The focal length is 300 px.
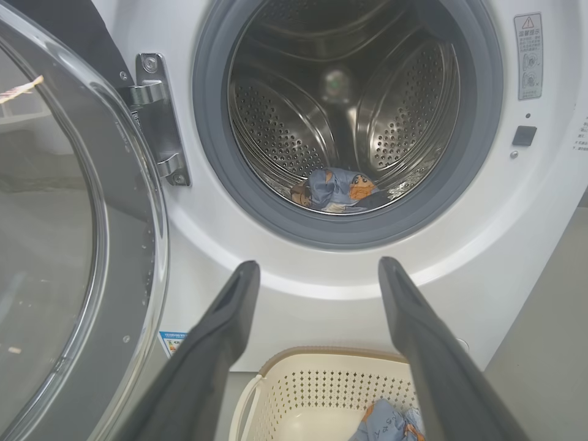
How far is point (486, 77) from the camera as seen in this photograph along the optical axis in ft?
0.904

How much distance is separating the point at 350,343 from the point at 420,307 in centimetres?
45.4

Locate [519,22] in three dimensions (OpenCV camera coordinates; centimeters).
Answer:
(21.0, -18.6, 24.7)

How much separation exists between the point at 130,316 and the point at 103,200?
0.091 m

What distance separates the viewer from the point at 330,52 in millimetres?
531

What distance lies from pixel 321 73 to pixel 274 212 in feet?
1.076

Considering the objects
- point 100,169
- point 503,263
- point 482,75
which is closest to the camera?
point 100,169

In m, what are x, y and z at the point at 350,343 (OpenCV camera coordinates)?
(0.092, 0.201, 0.490)

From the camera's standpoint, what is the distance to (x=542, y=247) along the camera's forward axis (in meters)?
0.359

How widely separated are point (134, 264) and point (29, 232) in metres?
0.072

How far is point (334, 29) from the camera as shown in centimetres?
50.7

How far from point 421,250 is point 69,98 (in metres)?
0.388

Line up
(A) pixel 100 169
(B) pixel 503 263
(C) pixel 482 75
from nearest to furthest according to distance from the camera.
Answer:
(A) pixel 100 169 → (C) pixel 482 75 → (B) pixel 503 263

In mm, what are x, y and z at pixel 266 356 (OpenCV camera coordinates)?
(-47, 230, 519)

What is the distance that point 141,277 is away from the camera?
22.8cm

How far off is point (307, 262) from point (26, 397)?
0.976 feet

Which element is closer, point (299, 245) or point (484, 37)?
point (484, 37)

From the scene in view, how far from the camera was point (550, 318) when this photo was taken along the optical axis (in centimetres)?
62.8

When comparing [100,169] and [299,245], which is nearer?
[100,169]

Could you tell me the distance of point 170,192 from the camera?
378mm

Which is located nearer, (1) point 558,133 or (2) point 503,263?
(1) point 558,133

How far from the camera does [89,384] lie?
0.238m

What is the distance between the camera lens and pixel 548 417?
46.6 cm
